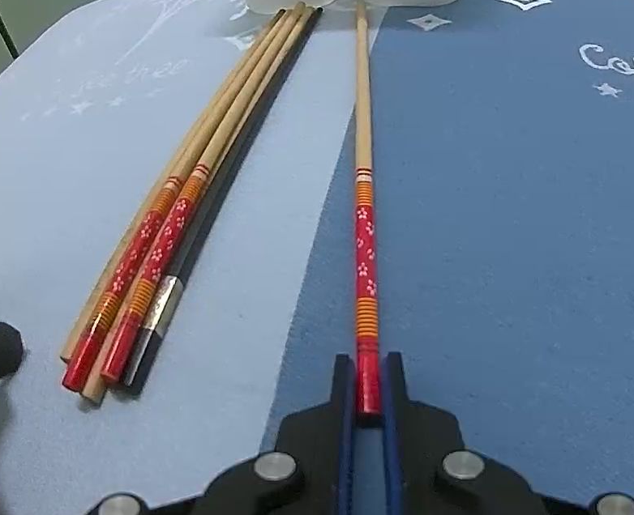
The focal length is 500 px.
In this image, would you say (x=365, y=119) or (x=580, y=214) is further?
(x=365, y=119)

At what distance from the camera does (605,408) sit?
105mm

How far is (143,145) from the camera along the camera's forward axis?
8.63 inches

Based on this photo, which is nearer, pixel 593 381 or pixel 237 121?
pixel 593 381

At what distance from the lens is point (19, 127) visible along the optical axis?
275 mm

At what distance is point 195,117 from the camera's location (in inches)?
8.84

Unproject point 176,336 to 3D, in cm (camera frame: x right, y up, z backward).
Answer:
(-4.4, -2.4, -14.8)

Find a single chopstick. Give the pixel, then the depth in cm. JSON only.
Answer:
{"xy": [363, 141], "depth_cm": 18.1}

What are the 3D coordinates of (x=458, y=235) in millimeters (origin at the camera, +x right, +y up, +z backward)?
(44, 7, -149)

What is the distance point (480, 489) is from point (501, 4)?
26.5cm

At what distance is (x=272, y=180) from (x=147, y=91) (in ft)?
0.404

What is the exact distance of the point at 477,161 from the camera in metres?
0.168

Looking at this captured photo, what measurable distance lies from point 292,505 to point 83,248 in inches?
5.90

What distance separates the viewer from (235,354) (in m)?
0.140

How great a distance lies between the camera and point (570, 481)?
0.318 feet

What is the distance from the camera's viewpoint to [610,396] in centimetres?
10.7

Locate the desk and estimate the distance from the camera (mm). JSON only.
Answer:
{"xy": [609, 246], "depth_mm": 134}

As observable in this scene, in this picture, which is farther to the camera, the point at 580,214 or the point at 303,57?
the point at 303,57

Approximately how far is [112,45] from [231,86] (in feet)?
0.542
